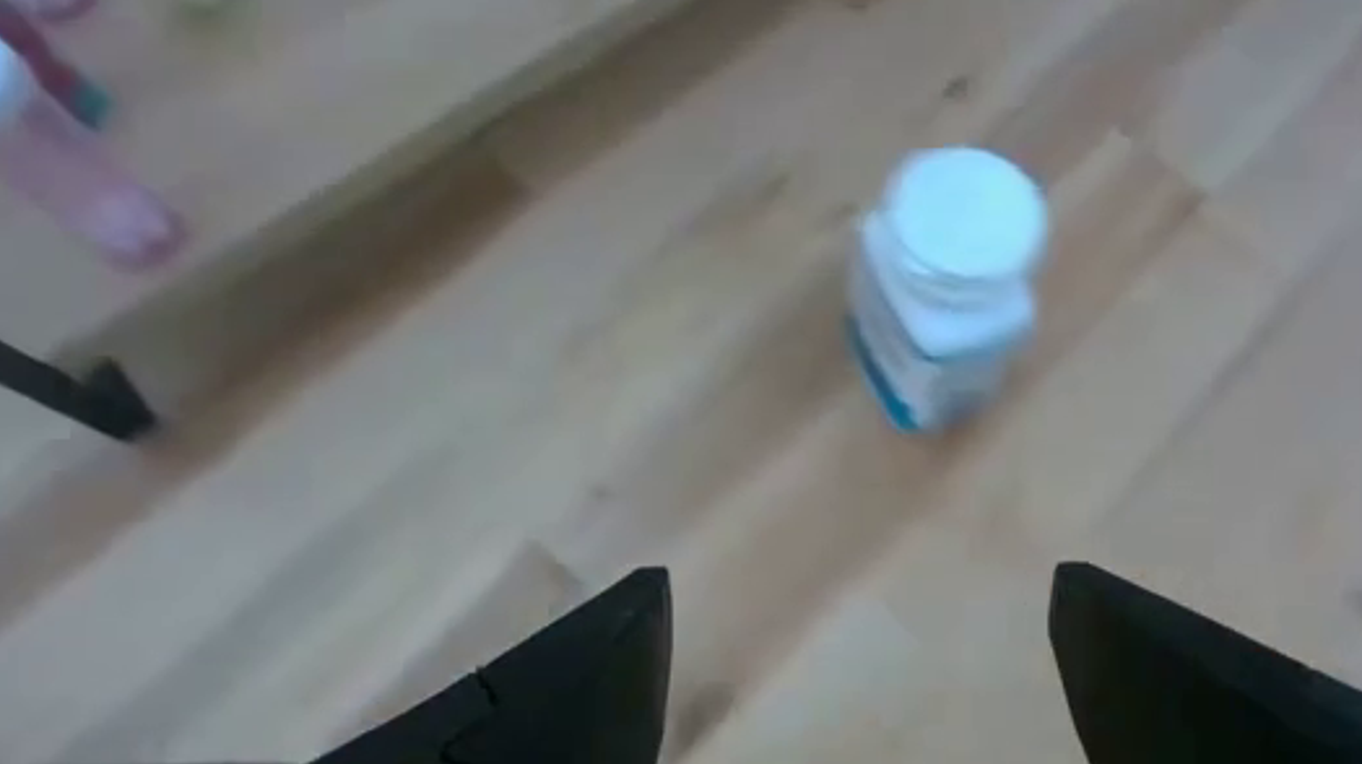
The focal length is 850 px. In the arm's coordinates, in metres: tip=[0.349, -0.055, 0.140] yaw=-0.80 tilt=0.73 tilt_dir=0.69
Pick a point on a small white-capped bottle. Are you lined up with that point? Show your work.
Small white-capped bottle: pixel (11, 126)
Where the gripper would land if it went straight down: (789, 708)
Gap right in the image ≈ -0.187 m
Gap up in the image ≈ 0.122 m
Image right, in the arm's axes = (cos(yaw), sin(yaw)) = (cos(-0.80), sin(-0.80)) = (0.697, -0.717)
Image up, in the arm's axes = (-sin(yaw), cos(yaw)) = (0.717, 0.697)
Move = gap right × image right + gap up × image up = -0.187 × (0.697, -0.717) + 0.122 × (0.717, 0.697) = (-0.043, 0.219) m
New position = tip + move = (0.349, -0.055) + (-0.043, 0.219) = (0.306, 0.164) m
Distance to move = √((-0.043)² + 0.219²) = 0.223 m
Lined up (within 0.02 m)? 0.223 ≥ 0.02, so no
